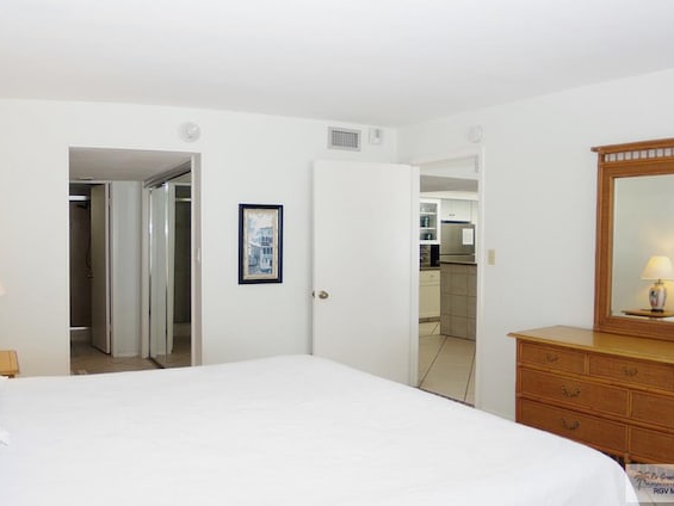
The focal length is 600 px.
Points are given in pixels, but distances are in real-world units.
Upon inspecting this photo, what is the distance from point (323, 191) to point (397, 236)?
0.79 meters

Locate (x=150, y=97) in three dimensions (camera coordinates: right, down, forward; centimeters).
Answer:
(-130, -109, 417)

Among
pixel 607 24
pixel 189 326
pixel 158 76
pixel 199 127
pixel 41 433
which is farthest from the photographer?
pixel 189 326

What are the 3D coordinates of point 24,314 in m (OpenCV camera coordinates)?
(-2.22, 0.44, 4.23)

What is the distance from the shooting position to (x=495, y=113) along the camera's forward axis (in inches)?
174

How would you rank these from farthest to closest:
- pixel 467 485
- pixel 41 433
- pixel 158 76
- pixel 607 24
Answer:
pixel 158 76 → pixel 607 24 → pixel 41 433 → pixel 467 485

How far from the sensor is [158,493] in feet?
5.14

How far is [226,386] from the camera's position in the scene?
2.68 metres

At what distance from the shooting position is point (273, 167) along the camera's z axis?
491cm

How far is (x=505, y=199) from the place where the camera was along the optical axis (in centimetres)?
437

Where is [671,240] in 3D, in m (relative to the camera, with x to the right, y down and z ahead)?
(1.91, -0.07, 3.43)

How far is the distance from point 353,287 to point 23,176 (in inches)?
104

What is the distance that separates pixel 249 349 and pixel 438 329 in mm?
4258

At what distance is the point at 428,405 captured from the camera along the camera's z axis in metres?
2.37

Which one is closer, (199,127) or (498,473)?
(498,473)

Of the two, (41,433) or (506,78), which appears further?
(506,78)

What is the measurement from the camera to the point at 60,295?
4.32 m

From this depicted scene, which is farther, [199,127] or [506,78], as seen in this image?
[199,127]

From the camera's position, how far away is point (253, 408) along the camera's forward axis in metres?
2.33

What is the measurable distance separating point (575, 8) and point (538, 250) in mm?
1939

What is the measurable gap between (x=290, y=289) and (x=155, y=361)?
7.11 feet

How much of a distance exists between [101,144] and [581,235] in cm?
340

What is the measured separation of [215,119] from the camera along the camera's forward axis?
467 cm
